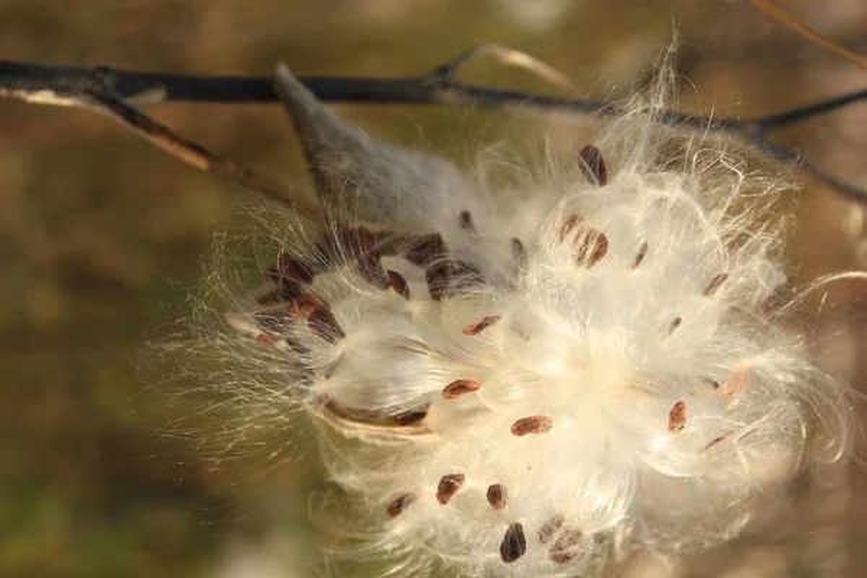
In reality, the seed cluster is 0.091m wide.
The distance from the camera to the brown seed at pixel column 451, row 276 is 0.201m.
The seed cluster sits 0.194m from the camera.
